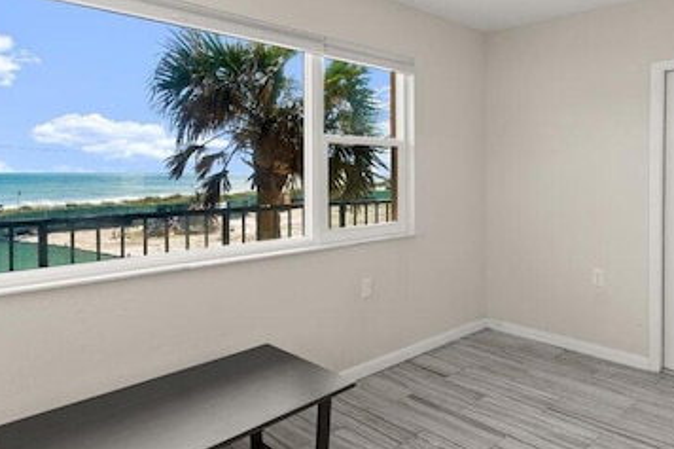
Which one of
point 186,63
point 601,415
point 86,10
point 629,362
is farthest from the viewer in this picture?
point 629,362

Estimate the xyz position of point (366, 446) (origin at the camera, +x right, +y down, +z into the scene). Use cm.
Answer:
(13, 103, 255)

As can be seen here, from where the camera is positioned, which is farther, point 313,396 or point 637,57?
point 637,57

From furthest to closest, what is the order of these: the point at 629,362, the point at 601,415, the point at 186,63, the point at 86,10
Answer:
1. the point at 629,362
2. the point at 601,415
3. the point at 186,63
4. the point at 86,10

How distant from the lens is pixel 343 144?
316 cm

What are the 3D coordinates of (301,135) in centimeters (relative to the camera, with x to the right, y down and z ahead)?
(-21, -53, 294)

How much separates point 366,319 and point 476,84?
6.74ft

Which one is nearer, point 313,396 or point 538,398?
point 313,396

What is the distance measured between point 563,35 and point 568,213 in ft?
4.20

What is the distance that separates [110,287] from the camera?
2.13 metres

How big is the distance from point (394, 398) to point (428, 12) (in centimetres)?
253

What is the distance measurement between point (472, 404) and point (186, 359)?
1603 mm

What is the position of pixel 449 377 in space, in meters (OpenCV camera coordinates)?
(0.69, 0.94, 3.34)

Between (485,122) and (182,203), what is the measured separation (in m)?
2.64

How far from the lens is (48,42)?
1.99 meters

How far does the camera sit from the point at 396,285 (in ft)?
11.5

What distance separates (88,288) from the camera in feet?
6.78

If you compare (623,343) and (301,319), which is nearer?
(301,319)

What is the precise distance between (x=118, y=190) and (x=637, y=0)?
11.1ft

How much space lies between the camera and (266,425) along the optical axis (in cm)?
188

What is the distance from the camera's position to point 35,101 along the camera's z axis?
78.1 inches

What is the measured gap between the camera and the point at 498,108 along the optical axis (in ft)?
13.3

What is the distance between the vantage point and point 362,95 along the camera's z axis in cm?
327
